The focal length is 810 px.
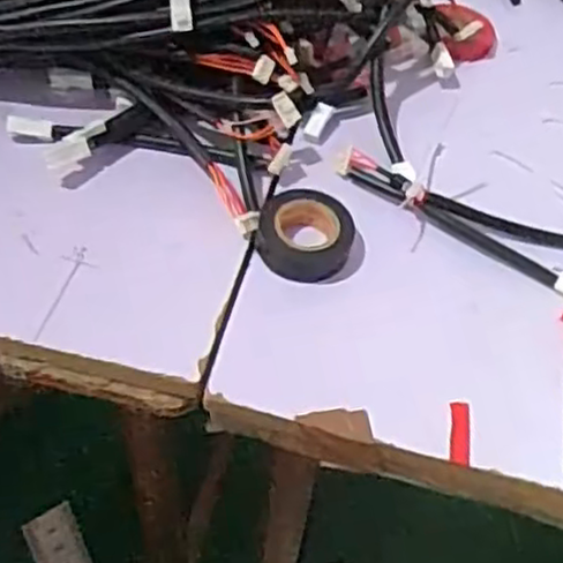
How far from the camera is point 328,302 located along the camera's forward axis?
1.483ft

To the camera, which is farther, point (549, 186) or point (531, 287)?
point (549, 186)

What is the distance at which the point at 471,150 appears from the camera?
0.526 meters

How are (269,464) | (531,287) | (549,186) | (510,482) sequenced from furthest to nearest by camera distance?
(269,464)
(549,186)
(531,287)
(510,482)

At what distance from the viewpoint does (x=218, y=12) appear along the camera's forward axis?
0.476m

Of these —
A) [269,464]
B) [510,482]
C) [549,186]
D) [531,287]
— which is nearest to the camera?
[510,482]

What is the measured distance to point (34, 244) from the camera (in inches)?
17.81

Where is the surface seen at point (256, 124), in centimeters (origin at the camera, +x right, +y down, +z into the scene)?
(-1.5, -9.5, 48.4)

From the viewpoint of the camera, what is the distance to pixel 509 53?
0.593 meters

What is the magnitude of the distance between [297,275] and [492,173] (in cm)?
15.4

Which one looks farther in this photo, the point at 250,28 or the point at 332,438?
the point at 250,28

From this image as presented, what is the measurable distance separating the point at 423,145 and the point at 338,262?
11.9 centimetres

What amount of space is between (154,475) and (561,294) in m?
0.433

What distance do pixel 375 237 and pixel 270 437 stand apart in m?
0.131

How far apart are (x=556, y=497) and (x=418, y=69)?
312 mm

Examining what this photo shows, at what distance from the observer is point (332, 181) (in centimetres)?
49.9

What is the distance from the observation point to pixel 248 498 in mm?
750

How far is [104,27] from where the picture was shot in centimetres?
47.0

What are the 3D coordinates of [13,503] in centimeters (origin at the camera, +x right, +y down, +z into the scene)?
(-23.8, 19.6, 74.3)

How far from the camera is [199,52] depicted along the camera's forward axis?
484mm

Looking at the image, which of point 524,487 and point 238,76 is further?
point 238,76

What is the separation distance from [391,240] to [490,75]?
191 mm

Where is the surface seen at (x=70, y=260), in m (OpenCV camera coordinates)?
(-0.115, -0.012, 0.447)
